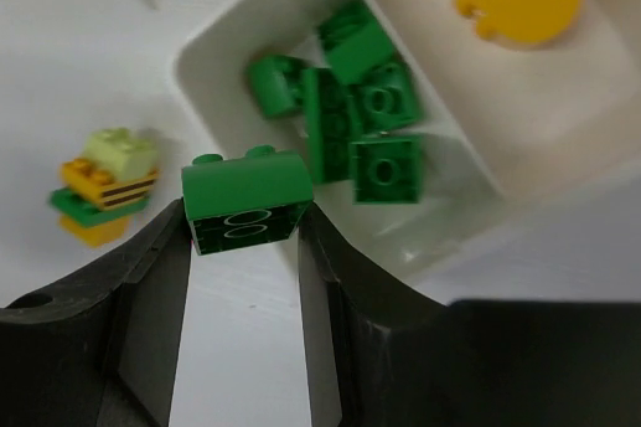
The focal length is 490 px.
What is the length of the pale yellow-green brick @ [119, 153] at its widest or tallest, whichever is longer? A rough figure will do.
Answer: 4 cm.
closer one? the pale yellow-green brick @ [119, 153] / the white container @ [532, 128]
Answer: The white container.
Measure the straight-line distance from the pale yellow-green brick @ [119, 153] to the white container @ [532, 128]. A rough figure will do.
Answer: 23 cm.
